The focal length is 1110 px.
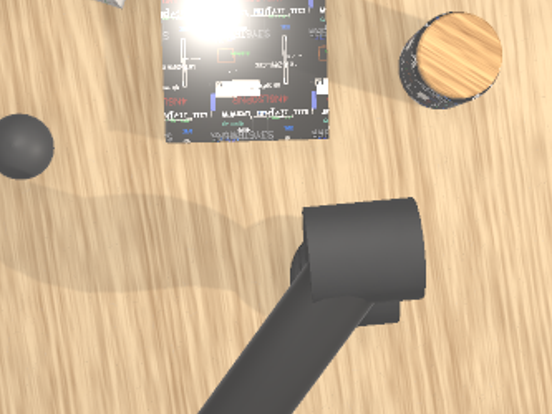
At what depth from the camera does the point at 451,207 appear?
3.833ft

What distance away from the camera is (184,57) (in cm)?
113.0

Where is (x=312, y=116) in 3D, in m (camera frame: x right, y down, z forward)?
(0.037, -0.092, 1.134)

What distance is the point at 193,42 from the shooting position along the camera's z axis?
1.130 metres

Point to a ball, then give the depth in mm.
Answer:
(20, 146), 1094 mm

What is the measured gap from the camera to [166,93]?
1.131m

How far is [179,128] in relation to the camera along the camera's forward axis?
1.132m

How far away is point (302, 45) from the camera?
1.132 m

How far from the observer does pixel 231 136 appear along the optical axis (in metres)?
1.133

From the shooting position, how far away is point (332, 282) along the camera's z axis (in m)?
0.842

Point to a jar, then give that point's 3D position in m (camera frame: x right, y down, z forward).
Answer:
(450,60), at (0.164, -0.138, 1.040)

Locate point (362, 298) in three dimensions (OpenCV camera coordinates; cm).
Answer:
(6.7, 7.2, 85.6)
